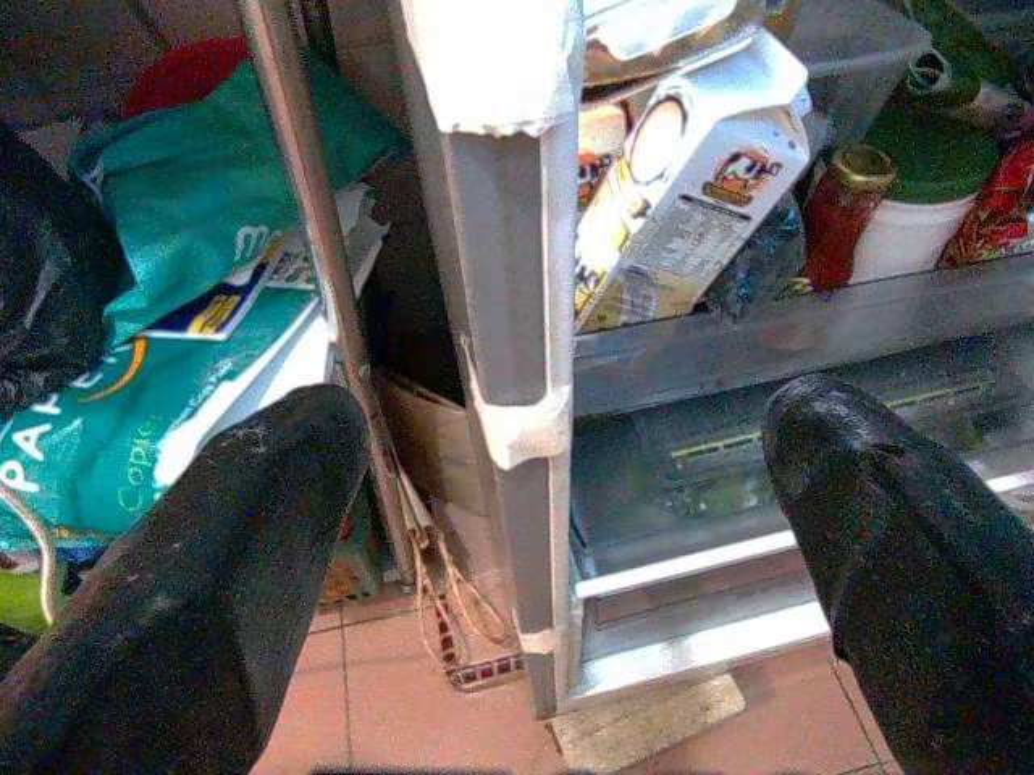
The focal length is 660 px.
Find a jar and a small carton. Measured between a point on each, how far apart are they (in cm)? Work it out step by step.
Jar: pixel (842, 205), depth: about 39.0 cm
Small carton: pixel (716, 149), depth: about 32.4 cm
Offset across the image: about 9.5 cm
Depth offset = 39.0 - 32.4 = 6.6 cm
Straight-line distance = sqrt(offset across the image^2 + depth offset^2) = sqrt(9.5^2 + 6.6^2) = 11.6 cm
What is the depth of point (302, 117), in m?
0.303
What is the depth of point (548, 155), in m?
0.151
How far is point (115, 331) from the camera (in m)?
0.427
